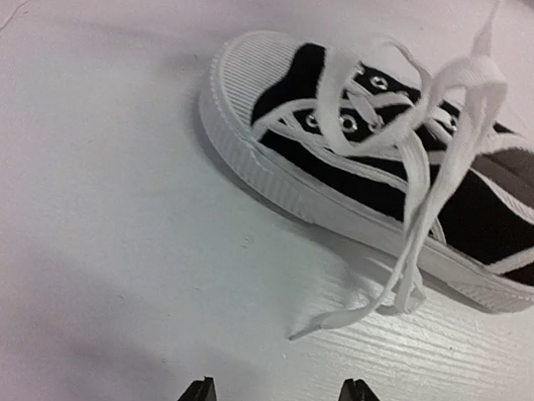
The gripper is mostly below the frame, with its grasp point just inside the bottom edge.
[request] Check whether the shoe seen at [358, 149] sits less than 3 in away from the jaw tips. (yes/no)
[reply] No.
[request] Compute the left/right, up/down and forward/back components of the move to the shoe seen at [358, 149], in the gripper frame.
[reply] 1.3 in to the right, 2.0 in up and 3.2 in forward.
